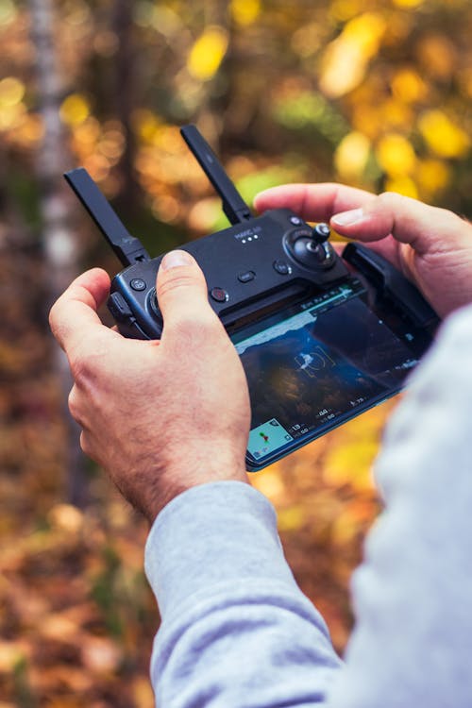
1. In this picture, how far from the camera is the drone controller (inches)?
Roughly 24.2 in.
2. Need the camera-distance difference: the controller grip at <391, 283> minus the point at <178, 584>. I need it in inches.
Just about 7.4 in.
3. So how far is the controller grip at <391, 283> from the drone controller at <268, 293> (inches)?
It's about 3.0 in.
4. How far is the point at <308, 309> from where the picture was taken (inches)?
It's about 24.6 in away.
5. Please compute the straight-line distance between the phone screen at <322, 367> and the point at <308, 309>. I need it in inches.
Straight line: 1.5 in.
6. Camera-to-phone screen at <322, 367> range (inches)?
Maybe 23.8 in.
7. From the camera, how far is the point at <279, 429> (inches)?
It's roughly 22.9 in from the lens.
